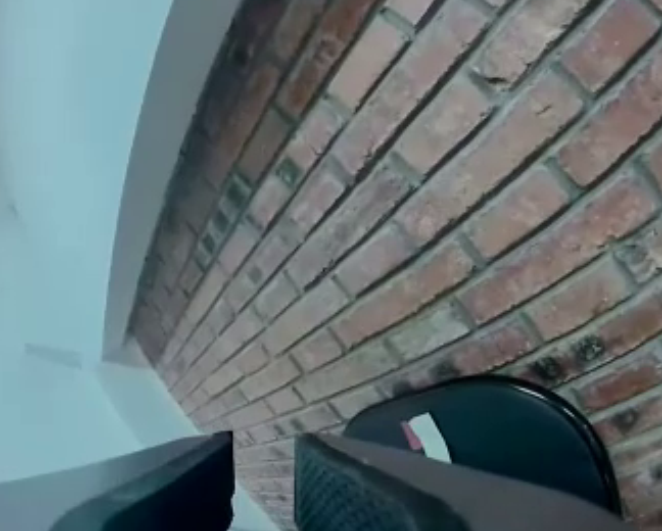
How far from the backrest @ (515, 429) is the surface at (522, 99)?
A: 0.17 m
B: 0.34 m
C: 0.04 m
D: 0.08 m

B

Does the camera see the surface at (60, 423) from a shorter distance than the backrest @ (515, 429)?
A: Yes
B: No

B

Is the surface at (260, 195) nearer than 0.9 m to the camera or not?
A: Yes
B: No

A

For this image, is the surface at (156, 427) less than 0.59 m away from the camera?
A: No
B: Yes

A

